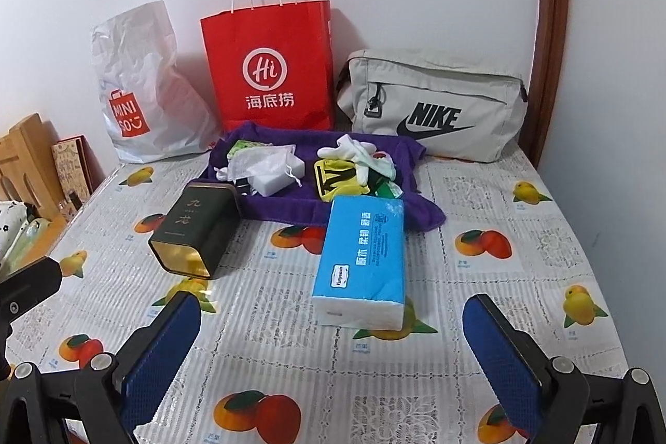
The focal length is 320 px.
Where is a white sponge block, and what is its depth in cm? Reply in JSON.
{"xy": [274, 184], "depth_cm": 47.5}
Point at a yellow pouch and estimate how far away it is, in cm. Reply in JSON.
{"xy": [339, 176], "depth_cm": 48.3}
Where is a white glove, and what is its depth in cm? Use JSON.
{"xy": [352, 150], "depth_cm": 47.0}
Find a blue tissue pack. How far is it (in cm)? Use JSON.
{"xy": [362, 262], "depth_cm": 31.2}
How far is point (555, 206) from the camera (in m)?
0.451
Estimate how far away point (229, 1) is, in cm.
55.9
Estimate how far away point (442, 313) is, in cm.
32.4
